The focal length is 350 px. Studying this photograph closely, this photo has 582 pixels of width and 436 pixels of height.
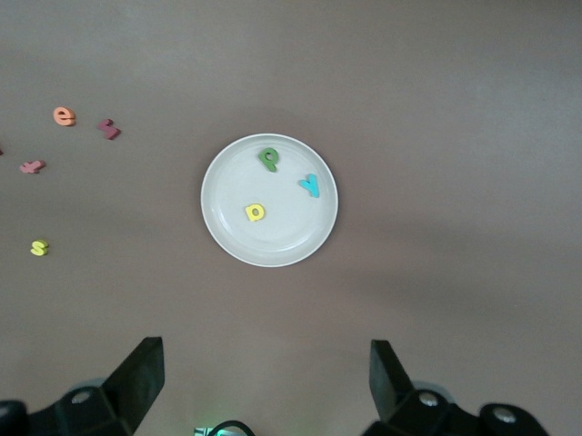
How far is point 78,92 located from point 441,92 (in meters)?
0.518

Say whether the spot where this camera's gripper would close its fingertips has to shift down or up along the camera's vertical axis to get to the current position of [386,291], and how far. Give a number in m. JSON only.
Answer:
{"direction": "down", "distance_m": 0.056}

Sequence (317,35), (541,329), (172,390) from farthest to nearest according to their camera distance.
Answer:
(172,390) → (541,329) → (317,35)

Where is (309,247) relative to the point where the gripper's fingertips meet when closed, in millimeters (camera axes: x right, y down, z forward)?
(36, -17, 373)

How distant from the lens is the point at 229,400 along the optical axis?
63.9 cm

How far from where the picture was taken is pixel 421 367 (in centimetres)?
60.4

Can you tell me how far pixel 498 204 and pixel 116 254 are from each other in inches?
23.79

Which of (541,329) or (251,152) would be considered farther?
(541,329)

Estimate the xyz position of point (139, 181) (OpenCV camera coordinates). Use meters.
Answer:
(-0.235, -0.059, 0.537)

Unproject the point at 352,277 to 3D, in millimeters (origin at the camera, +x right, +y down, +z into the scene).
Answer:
(95, 93, 564)

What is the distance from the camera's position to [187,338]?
1.994 feet

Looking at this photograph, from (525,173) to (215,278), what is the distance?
50.0 cm

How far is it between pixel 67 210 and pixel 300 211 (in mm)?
369

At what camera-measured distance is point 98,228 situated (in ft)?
1.837

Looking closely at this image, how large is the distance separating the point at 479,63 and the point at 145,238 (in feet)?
1.825

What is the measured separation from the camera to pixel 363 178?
0.523m

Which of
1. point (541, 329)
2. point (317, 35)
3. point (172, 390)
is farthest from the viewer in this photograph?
point (172, 390)

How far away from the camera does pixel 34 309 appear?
60.4cm

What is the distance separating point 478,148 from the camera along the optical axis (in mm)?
506

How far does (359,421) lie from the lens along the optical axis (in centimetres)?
64.0

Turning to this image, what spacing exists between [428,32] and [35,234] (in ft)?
2.193

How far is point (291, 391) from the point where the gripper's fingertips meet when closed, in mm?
526

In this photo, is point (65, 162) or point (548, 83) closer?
point (548, 83)

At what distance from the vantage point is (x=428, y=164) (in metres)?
0.515

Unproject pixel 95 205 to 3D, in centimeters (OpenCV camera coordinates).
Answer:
(-31.0, -2.2, 55.0)

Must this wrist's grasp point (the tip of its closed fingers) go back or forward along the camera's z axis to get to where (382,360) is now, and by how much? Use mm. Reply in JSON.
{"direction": "back", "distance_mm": 36}

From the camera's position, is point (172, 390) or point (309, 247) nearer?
point (309, 247)
